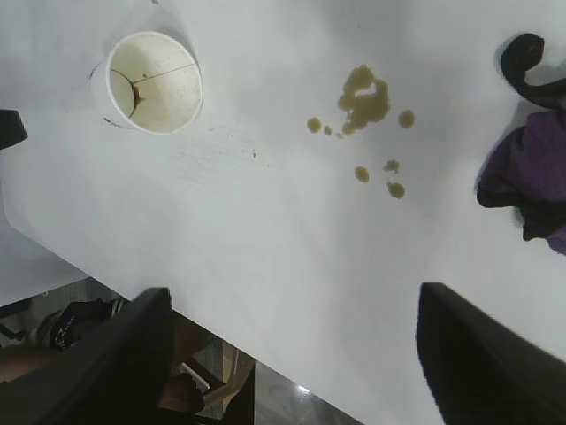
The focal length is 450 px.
Input: distance camera the spot at x=156, y=226
I need it in inches.
Output: 19.0 in
Input: I'd like the distance from the camera to the spot at x=126, y=50. I need it in inches.
Output: 13.8 in
Input: I'm wondering how far the spot at x=126, y=50 is from the spot at x=177, y=282. I need it in inches.
Output: 9.4 in
Input: ok so the spot at x=177, y=282 and the spot at x=25, y=218, which one is further away from the camera in this shot
Output: The spot at x=25, y=218
